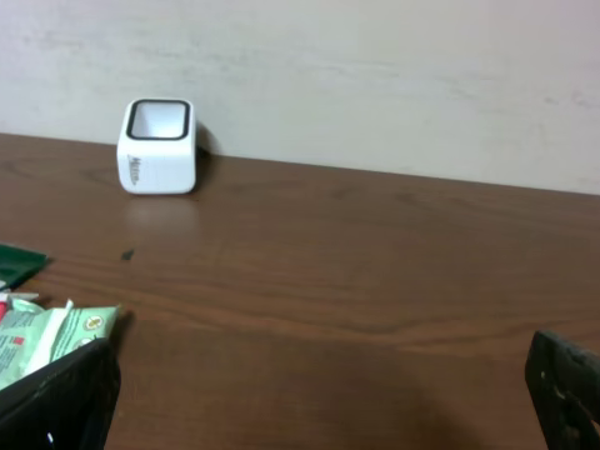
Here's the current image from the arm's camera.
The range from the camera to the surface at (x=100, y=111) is 61.4 cm.
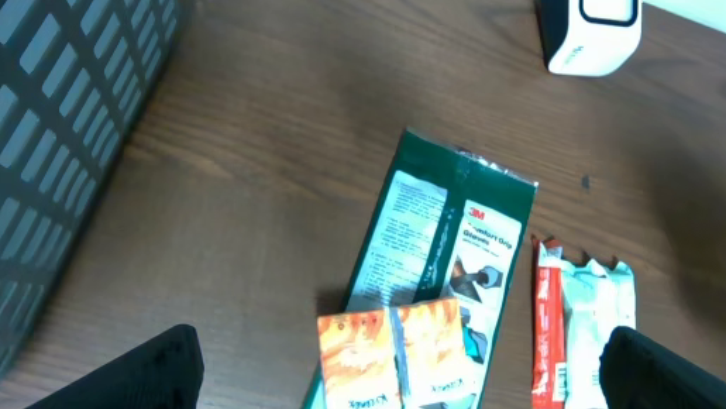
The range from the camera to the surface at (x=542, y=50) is 49.0 cm.
